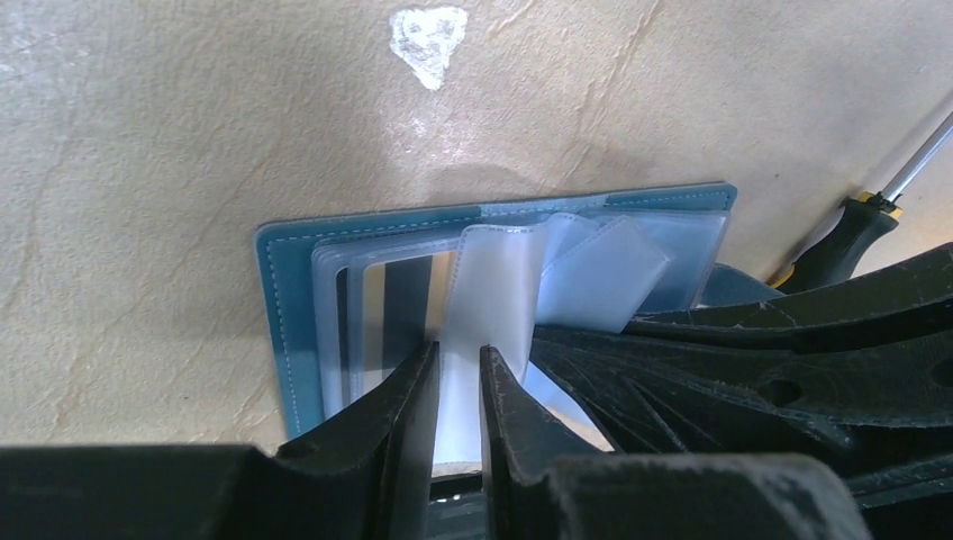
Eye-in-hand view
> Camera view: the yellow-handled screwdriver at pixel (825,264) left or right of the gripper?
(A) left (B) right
(B) right
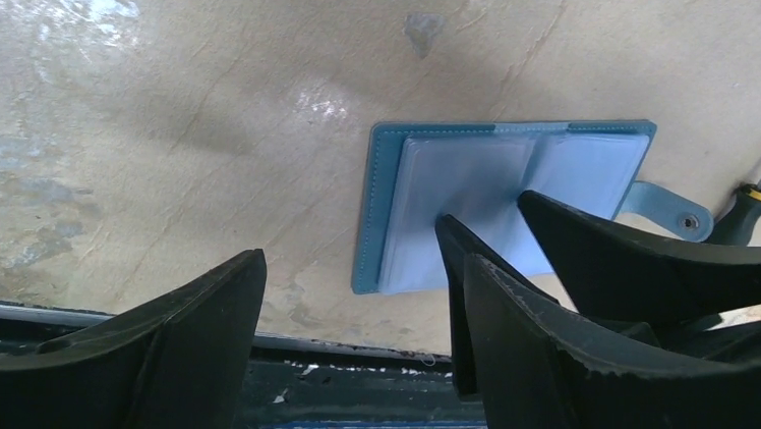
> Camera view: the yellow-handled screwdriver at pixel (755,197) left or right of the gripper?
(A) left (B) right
(B) right
